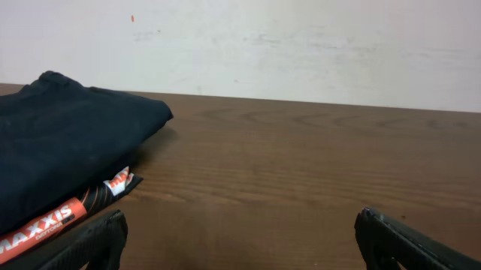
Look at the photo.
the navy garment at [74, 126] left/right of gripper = left
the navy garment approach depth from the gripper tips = 7.3 in
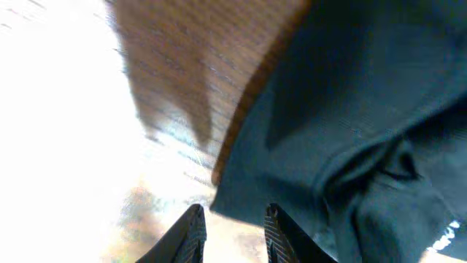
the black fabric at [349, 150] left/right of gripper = right
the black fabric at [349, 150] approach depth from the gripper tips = 1.5 in
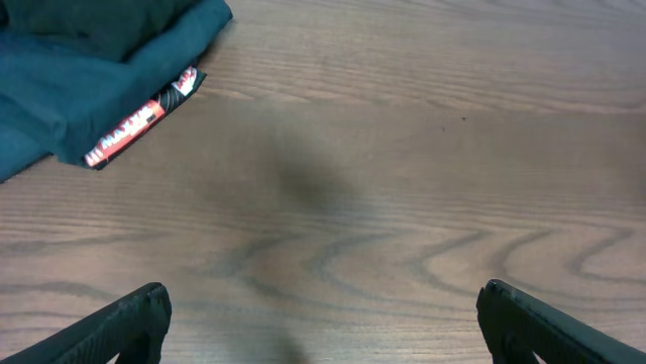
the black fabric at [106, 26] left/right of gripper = left
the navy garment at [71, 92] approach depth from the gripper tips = 9.1 in
